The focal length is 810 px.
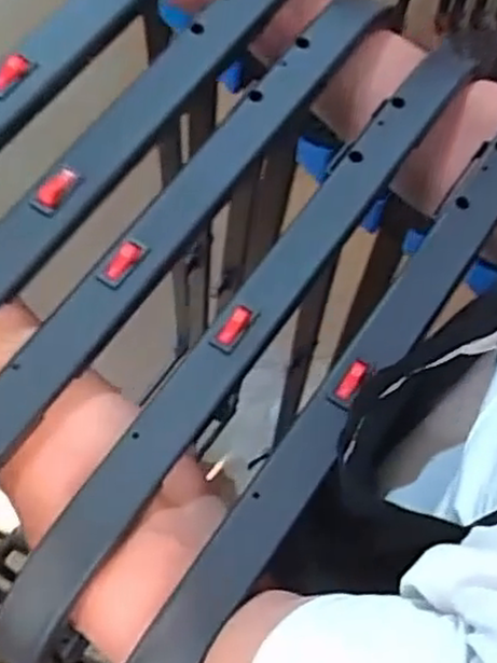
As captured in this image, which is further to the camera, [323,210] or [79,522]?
[323,210]

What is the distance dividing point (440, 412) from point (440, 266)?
0.080 metres

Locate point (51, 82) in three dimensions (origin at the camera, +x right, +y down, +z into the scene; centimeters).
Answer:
(-10.3, -13.0, 43.6)

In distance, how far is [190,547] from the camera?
38.6 centimetres

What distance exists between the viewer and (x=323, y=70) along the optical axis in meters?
0.485

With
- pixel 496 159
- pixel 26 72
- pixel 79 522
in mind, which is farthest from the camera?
pixel 496 159

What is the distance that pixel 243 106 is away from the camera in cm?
47.1

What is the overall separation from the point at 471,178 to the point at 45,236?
24.2 centimetres

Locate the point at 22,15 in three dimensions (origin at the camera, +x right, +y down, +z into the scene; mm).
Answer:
(-148, -205, 547)

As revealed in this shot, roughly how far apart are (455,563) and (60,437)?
0.215 meters

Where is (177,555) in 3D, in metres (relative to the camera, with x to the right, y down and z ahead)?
(-0.035, 0.109, 0.383)

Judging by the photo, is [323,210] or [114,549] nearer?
[114,549]

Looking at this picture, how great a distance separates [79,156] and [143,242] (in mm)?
57

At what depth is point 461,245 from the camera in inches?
17.67

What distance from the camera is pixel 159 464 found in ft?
1.289

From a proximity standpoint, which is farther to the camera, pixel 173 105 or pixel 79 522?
pixel 173 105

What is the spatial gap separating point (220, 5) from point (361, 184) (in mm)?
132

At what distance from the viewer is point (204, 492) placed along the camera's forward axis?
422mm

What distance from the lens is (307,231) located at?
45.0 cm

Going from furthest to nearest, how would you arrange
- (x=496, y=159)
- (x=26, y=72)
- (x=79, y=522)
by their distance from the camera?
(x=496, y=159) → (x=26, y=72) → (x=79, y=522)

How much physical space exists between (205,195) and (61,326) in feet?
0.352

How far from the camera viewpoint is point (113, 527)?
379mm

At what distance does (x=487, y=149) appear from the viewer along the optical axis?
1.575 feet
